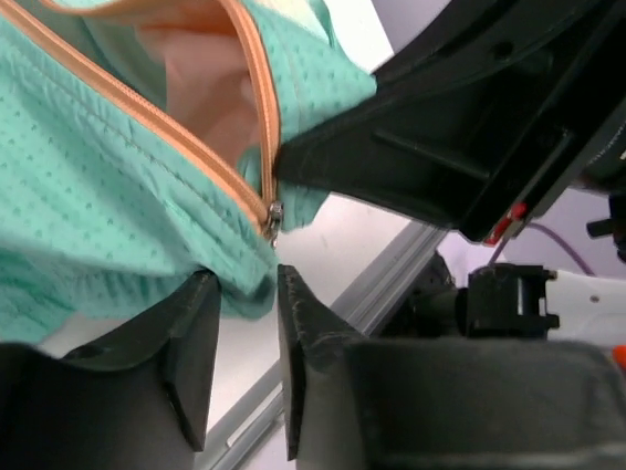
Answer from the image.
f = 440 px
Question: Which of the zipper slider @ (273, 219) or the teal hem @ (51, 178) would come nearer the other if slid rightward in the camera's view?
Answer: the teal hem

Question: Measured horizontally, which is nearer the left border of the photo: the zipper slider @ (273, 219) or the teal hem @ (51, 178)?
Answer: the teal hem

